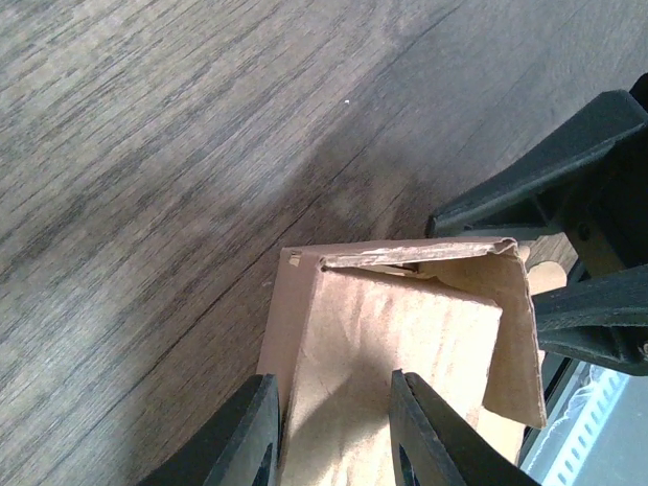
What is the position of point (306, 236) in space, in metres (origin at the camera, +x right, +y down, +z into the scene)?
(-0.008, -0.003, 0.186)

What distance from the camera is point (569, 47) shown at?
10.54 inches

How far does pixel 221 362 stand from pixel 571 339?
0.134 metres

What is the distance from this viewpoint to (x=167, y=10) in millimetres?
151

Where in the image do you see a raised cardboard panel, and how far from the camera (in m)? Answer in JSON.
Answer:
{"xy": [401, 339], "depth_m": 0.094}

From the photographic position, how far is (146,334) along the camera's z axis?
157 millimetres

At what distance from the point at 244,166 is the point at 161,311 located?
6.6 centimetres

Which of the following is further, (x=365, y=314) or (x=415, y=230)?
(x=415, y=230)

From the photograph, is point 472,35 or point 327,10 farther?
point 472,35

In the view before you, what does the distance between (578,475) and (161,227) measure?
35.8 centimetres

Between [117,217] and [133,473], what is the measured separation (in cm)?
9.9

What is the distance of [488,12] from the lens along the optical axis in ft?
0.755

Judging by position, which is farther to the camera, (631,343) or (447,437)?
(631,343)

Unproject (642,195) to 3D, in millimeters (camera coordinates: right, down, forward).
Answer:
(116, -17, 145)

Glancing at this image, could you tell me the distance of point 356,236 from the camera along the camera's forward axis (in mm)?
199

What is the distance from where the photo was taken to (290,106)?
17.7cm

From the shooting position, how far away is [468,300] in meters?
0.099

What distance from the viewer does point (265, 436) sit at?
0.266 ft
